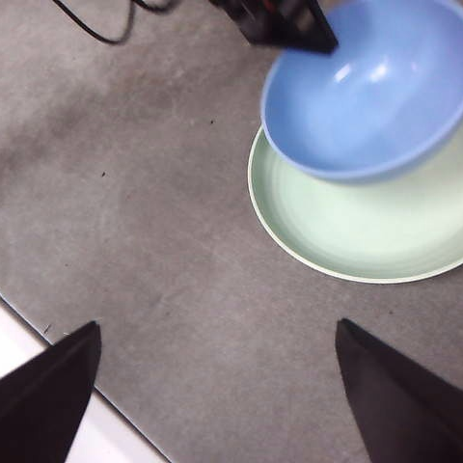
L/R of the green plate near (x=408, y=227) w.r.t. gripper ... right
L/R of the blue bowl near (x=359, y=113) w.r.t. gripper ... right
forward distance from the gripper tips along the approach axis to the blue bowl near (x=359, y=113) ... 23.0 centimetres
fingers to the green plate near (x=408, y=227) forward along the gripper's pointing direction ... 20.4 centimetres
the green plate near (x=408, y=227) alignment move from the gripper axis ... 14.3 centimetres to the right, then 4.5 centimetres down
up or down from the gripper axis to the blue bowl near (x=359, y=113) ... up
